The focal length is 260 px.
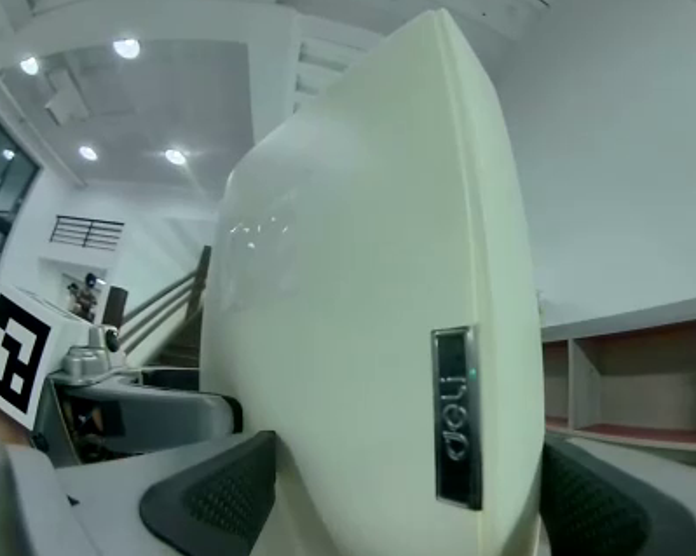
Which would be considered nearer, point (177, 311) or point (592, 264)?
point (592, 264)

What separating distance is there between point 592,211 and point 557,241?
5.81 inches

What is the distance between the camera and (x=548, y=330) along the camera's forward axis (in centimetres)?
62.5

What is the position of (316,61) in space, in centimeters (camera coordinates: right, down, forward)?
(-26.6, -141.7, 151.8)

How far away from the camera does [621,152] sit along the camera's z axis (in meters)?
0.46

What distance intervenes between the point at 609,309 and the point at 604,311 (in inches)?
0.61

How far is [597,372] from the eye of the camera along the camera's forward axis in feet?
1.40

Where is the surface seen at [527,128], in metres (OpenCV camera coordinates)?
(0.734, -0.672, 0.888)

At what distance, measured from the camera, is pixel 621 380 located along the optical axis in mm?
370

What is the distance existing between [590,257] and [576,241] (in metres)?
0.08

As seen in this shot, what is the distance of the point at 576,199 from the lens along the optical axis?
2.006 feet

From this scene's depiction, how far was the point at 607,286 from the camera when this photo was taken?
1.530 feet

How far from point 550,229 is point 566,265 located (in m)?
0.16

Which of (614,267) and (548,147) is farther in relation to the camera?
(548,147)

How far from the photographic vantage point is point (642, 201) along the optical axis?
0.39 meters

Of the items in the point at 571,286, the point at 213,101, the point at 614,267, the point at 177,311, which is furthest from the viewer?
the point at 177,311

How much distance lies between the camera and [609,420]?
1.208 ft
